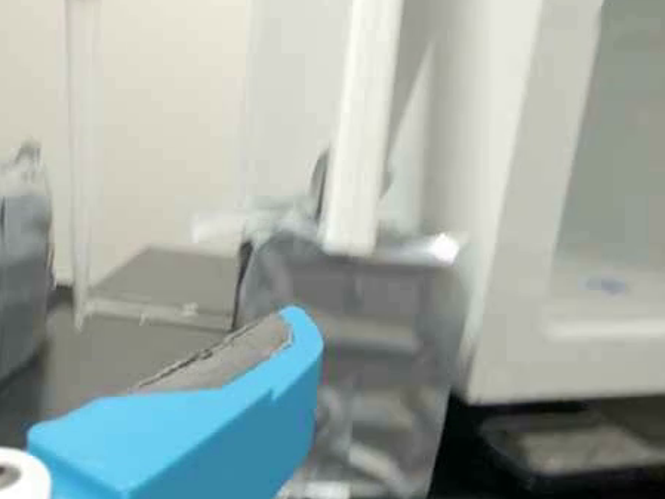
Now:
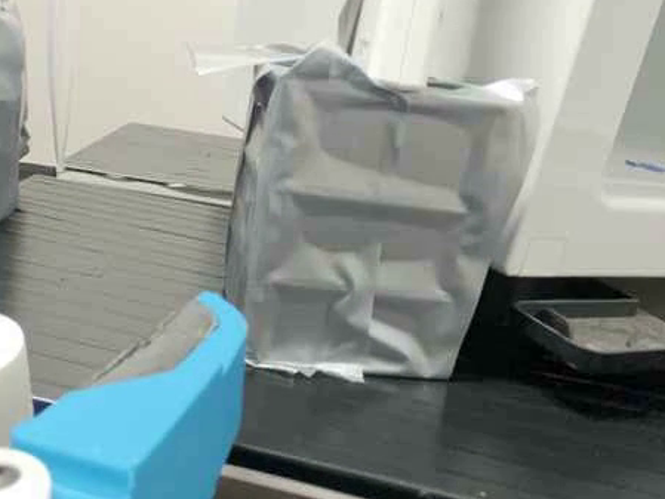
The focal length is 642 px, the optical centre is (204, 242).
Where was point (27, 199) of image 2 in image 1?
[54, 334]
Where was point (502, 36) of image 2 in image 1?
[445, 196]
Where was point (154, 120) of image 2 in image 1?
[172, 235]
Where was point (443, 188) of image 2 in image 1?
[400, 329]
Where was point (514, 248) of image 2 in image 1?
[472, 376]
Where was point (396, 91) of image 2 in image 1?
[348, 257]
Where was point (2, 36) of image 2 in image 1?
[32, 202]
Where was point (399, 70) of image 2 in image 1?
[350, 239]
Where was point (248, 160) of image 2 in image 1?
[239, 303]
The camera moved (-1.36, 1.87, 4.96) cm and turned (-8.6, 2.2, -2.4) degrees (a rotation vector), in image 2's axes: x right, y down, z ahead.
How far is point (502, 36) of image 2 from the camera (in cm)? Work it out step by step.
Same point in image 1: (445, 196)
Lens distortion: small
Without the rotation = (445, 196) rotated by (8.6, -2.2, 2.4) degrees = (426, 109)
Disparity in x = 426 - 502 = -76 px
Pixels from centre = 426 - 204 = 222 px
Depth = (focal length * move right - pixels from centre * move ahead) / disparity = (642 * (-1.36) - 222 * 4.96) / (-76) = (-873.12 - 1101.12) / (-76) = -1974.24 / (-76) = 26.0 cm
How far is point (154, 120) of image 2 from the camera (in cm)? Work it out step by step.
Same point in image 1: (172, 235)
Lens distortion: small
Without the rotation = (172, 235) rotated by (8.6, -2.2, 2.4) degrees = (149, 136)
Disparity in y = 136 - 120 = 16 px
Pixels from centre = 136 - 242 = -106 px
Depth = (focal length * move down - pixels from centre * move ahead) / disparity = (642 * 1.87 - (-106) * 4.96) / 16 = (1200.54 - (-525.76)) / 16 = 1726.3 / 16 = 107.9 cm
